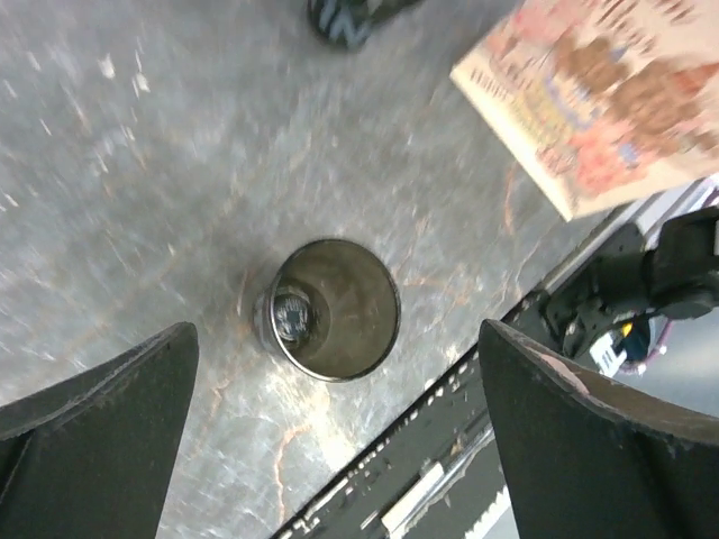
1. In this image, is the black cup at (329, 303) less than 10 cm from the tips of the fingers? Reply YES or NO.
NO
